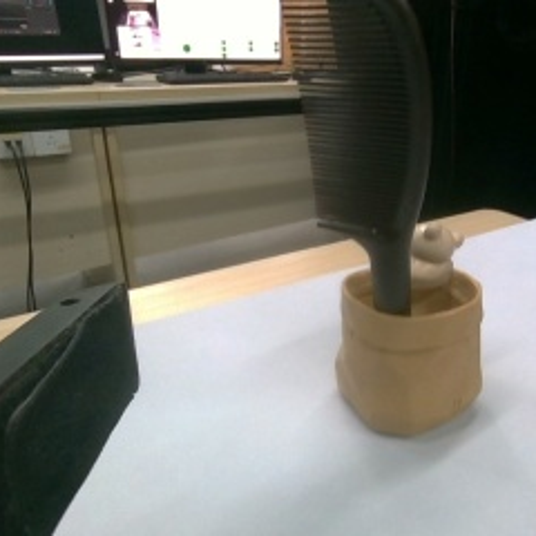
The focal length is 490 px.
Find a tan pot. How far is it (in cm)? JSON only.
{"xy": [409, 356], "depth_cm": 23.9}
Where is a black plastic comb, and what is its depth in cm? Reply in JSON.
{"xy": [360, 65], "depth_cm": 17.5}
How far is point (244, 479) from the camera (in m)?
0.238
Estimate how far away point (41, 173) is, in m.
1.227
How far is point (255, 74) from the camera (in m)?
1.703
